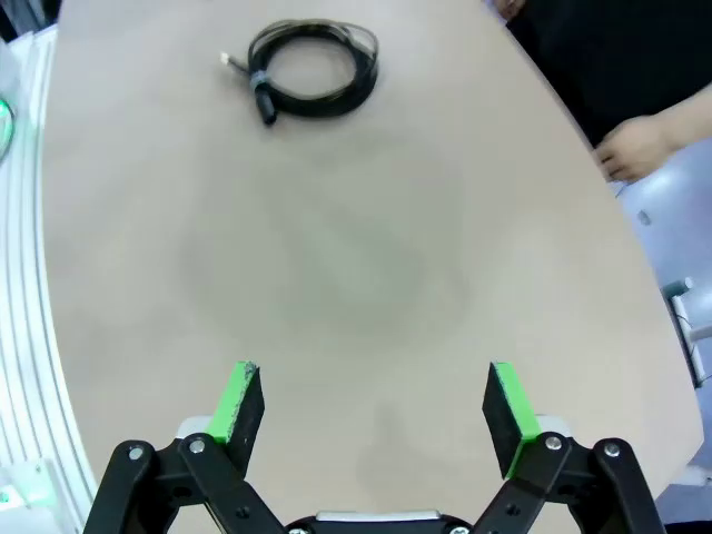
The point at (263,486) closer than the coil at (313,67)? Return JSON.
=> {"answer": true}
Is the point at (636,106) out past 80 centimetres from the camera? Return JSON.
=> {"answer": false}
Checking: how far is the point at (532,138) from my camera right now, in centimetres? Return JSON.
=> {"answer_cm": 40.0}
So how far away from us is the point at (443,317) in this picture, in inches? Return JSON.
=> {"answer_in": 13.0}
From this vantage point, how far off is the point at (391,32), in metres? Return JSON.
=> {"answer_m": 0.418}
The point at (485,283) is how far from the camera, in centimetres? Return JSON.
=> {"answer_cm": 34.3}
